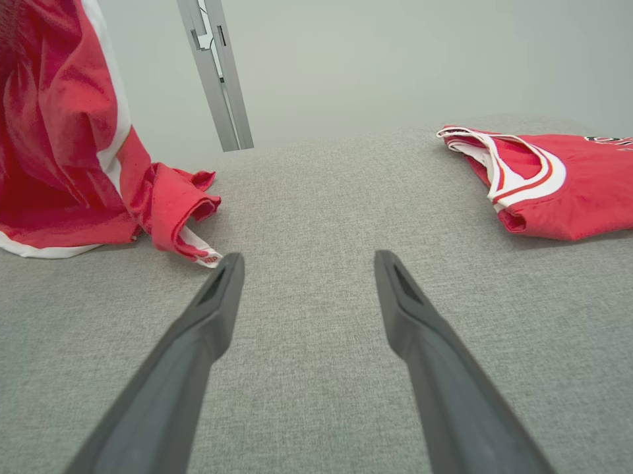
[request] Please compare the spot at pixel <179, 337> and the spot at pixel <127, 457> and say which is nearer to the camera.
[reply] spot at pixel <127, 457>
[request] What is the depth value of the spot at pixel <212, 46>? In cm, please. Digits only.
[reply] 62.4
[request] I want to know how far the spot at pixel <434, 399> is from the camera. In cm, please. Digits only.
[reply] 6.7
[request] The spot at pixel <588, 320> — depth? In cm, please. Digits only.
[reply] 18.8
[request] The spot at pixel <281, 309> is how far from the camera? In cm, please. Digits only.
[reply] 21.0
